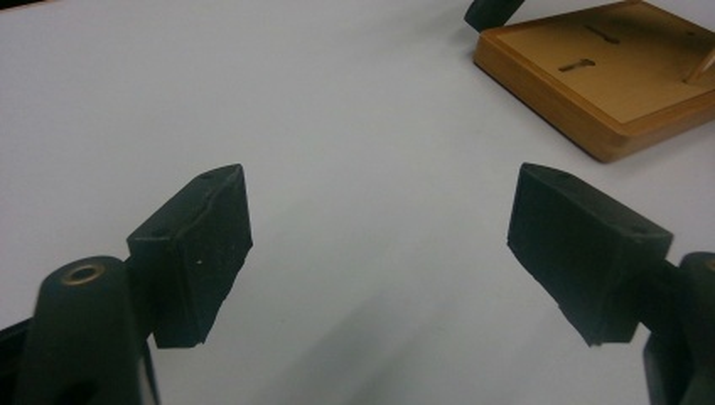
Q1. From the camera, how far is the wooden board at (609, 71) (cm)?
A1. About 24.4 centimeters.

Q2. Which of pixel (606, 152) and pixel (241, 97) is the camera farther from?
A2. Pixel (241, 97).

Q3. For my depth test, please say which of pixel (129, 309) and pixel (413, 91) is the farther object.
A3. Pixel (413, 91).

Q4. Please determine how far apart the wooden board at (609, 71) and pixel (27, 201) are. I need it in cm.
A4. About 34.8 centimeters.

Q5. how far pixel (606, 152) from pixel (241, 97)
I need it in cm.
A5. About 22.4 centimeters.

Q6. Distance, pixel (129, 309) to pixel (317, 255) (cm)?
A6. About 10.7 centimeters.

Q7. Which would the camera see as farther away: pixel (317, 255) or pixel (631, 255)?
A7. Pixel (317, 255).

